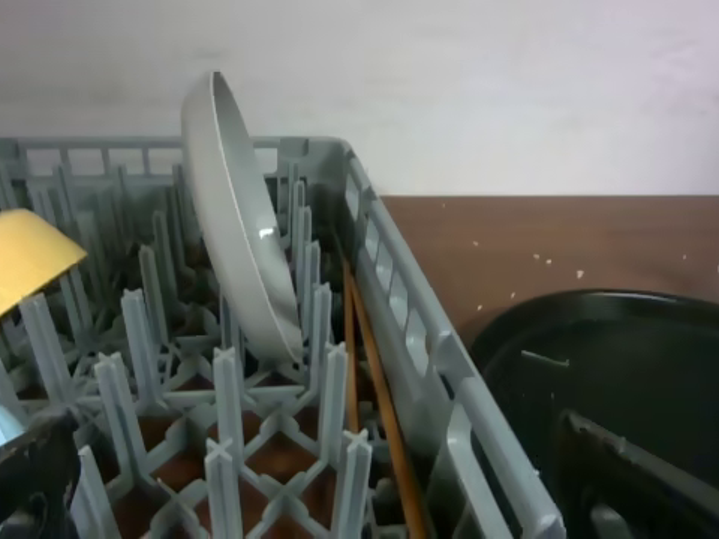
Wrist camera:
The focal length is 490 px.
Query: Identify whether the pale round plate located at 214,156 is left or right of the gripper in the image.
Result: left
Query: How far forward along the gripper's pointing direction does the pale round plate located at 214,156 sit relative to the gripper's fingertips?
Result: 16.1 centimetres
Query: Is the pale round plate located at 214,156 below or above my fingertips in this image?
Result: above
